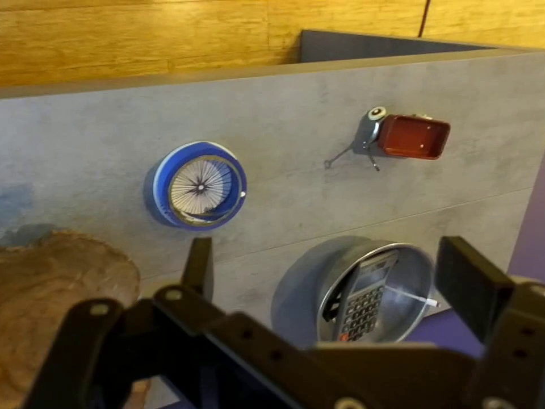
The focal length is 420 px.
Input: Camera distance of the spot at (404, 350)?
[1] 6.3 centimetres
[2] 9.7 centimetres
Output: [2] 9.7 centimetres
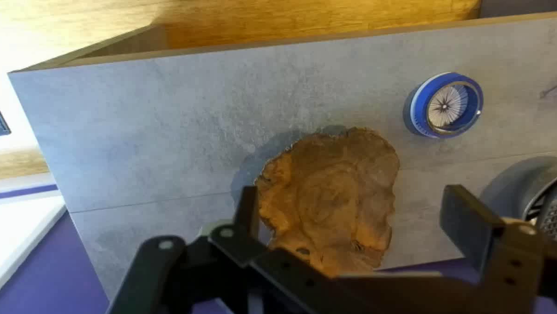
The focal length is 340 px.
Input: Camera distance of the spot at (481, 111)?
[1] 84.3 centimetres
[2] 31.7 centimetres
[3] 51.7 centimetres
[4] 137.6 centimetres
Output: [3] 51.7 centimetres
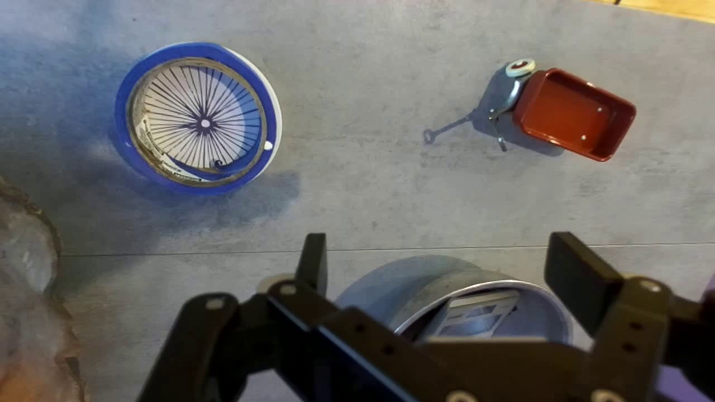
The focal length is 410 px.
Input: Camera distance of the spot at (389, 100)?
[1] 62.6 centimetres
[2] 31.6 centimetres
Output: [2] 31.6 centimetres
